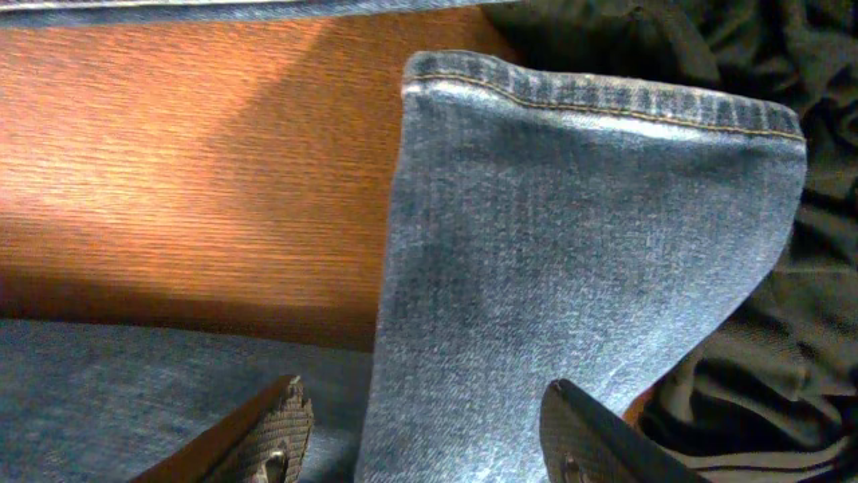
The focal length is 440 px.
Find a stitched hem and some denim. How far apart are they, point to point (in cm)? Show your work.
Stitched hem: pixel (695, 108), depth ~ 13.9 cm
Denim: pixel (594, 200), depth ~ 13.6 cm
Gap in the image plane ~ 4.5 cm
Depth gap = 13.9 - 13.6 = 0.3 cm
Total distance = sqrt(gap in the image plane**2 + depth gap**2) = sqrt(4.5**2 + 0.3**2) = 4.5 cm
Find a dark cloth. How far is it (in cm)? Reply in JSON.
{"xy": [755, 396], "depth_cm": 20.1}
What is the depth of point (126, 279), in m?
0.17
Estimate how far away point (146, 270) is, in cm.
16.9
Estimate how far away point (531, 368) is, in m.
0.14
